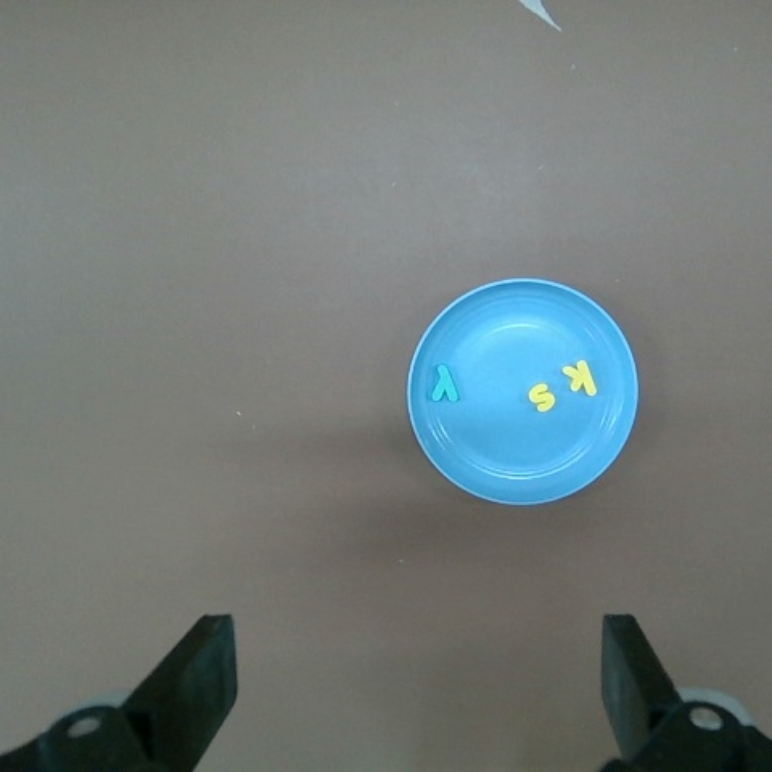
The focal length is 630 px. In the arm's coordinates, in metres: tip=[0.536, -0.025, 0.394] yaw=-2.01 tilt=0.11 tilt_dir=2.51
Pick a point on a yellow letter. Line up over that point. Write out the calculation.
Yellow letter: pixel (542, 398)
Going straight down, the gripper lands at: (457, 376)
Gap right in the image ≈ 0.075 m
Gap up in the image ≈ -0.020 m
Image right, in the arm's axes = (cos(yaw), sin(yaw)) = (cos(-2.01), sin(-2.01)) = (-0.425, -0.905)
Image up, in the arm's axes = (-sin(yaw), cos(yaw)) = (0.905, -0.425)
Move = gap right × image right + gap up × image up = 0.075 × (-0.425, -0.905) + (-0.020) × (0.905, -0.425) = (-0.050, -0.059) m
Goal = tip + move = (0.536, -0.025) + (-0.050, -0.059) = (0.486, -0.084) m
Length of the move = √((-0.050)² + (-0.059)²) = 0.077 m
Lined up before moving (within 0.02 m)? 0.077 ≥ 0.02, so no
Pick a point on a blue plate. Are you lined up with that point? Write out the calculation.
Blue plate: pixel (525, 370)
Going straight down, the gripper lands at: (457, 376)
Gap right in the image ≈ 0.060 m
Gap up in the image ≈ 0.005 m
Image right, in the arm's axes = (cos(yaw), sin(yaw)) = (cos(-2.01), sin(-2.01)) = (-0.425, -0.905)
Image up, in the arm's axes = (-sin(yaw), cos(yaw)) = (0.905, -0.425)
Move = gap right × image right + gap up × image up = 0.060 × (-0.425, -0.905) + 0.005 × (0.905, -0.425) = (-0.021, -0.056) m
Goal = tip + move = (0.536, -0.025) + (-0.021, -0.056) = (0.515, -0.081) m
Length of the move = √((-0.021)² + (-0.056)²) = 0.060 m
Lined up (within 0.02 m)? 0.060 ≥ 0.02, so no
